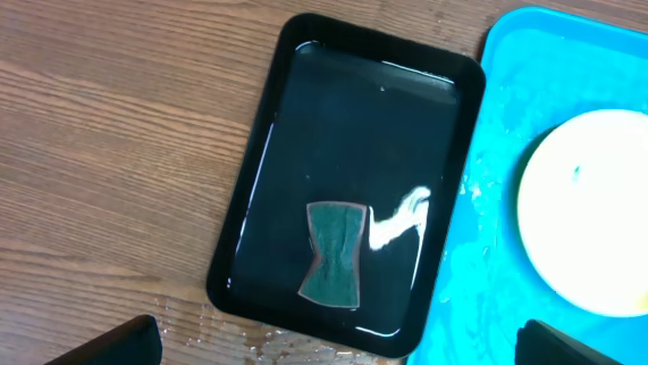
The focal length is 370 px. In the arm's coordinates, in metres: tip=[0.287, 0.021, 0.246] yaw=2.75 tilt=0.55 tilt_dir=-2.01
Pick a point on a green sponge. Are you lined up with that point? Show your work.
Green sponge: pixel (337, 255)
Where the gripper would land: (330, 269)
Offset right in the picture: about 0.006 m
Offset up in the picture: about 0.012 m
Picture right, in the arm's axes = (cos(yaw), sin(yaw)) = (cos(2.75), sin(2.75)) = (-0.924, 0.382)
Picture up, in the arm's axes = (-sin(yaw), cos(yaw)) = (-0.382, -0.924)
Move = offset right * picture right + offset up * picture up = 0.006 * (-0.924, 0.382) + 0.012 * (-0.382, -0.924) = (-0.010, -0.009) m
New position = tip + move = (0.287, 0.021) + (-0.010, -0.009) = (0.277, 0.012) m
Length of the move = sqrt((-0.010)^2 + (-0.009)^2) = 0.013 m
Lined up (within 0.02 m)? 0.013 < 0.02, so yes
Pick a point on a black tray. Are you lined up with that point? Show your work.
Black tray: pixel (350, 135)
Where the gripper would land: (330, 269)
Offset right in the picture: about 0.016 m
Offset up in the picture: about 0.123 m
Picture right, in the arm's axes = (cos(yaw), sin(yaw)) = (cos(2.75), sin(2.75)) = (-0.924, 0.382)
Picture up, in the arm's axes = (-sin(yaw), cos(yaw)) = (-0.382, -0.924)
Move = offset right * picture right + offset up * picture up = 0.016 * (-0.924, 0.382) + 0.123 * (-0.382, -0.924) = (-0.062, -0.108) m
New position = tip + move = (0.287, 0.021) + (-0.062, -0.108) = (0.225, -0.087) m
Length of the move = sqrt((-0.062)^2 + (-0.108)^2) = 0.125 m
Lined up (within 0.02 m)? 0.125 >= 0.02, so no
